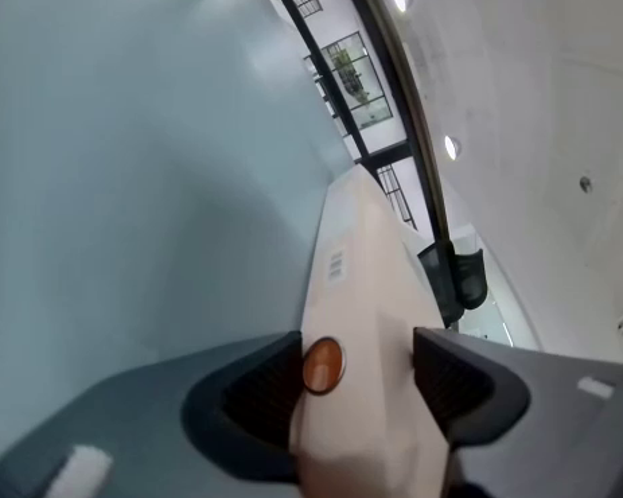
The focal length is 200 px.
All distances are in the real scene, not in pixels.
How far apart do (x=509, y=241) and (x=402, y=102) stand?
354.7 centimetres

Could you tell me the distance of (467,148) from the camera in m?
3.672

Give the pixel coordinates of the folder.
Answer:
(359, 350)

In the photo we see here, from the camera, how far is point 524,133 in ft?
6.107

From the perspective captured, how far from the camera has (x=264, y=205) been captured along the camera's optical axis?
13.9cm

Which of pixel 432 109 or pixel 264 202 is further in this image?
pixel 432 109

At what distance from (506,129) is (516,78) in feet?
3.327

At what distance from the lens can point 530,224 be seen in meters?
2.202

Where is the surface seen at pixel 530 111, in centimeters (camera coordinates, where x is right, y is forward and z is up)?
(317.6, 150.5, 209.1)

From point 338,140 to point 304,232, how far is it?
37.5 centimetres

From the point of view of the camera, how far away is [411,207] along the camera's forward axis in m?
4.232

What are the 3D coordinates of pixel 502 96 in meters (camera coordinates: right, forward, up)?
(3.096, 1.897, 2.619)

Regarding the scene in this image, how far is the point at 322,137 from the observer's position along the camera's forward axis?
324 mm

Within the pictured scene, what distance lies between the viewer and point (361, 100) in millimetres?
5066

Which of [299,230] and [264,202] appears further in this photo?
[299,230]

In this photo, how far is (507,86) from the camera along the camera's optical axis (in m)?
1.678

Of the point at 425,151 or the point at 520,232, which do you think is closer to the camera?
the point at 425,151

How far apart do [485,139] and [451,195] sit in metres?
1.507
